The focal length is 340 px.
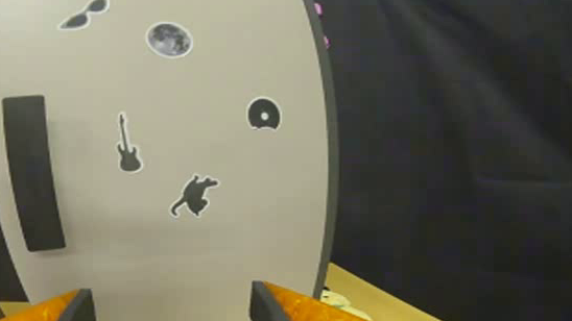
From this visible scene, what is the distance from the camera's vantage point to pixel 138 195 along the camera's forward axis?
12.37 inches

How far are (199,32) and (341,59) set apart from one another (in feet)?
2.685

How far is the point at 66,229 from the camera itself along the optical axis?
273mm

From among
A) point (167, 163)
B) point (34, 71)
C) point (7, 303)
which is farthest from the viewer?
point (7, 303)

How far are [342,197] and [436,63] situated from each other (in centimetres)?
65.7

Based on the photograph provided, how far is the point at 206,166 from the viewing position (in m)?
0.352

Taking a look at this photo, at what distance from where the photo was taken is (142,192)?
1.037 feet

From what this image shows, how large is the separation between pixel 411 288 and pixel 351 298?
0.460 m

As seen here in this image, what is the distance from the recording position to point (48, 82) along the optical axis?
0.254 meters

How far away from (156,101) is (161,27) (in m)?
0.094

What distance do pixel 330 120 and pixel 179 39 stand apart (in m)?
0.212

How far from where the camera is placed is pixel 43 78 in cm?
25.1

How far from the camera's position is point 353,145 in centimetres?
109.0

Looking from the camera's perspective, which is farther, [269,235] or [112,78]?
[269,235]

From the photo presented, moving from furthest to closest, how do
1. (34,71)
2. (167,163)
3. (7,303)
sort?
(7,303) > (167,163) > (34,71)

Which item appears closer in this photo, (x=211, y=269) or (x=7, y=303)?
(x=211, y=269)

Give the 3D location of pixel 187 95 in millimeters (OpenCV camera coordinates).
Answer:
(-98, -78, 336)

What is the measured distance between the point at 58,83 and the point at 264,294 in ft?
0.915

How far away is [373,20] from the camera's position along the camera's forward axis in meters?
1.175

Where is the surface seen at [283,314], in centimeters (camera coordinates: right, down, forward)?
(0.3, 6.7, 12.0)

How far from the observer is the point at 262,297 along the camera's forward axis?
0.457 ft

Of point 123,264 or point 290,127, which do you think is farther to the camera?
point 290,127

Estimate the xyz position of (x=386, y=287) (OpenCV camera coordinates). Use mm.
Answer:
(422, 526, 1194)
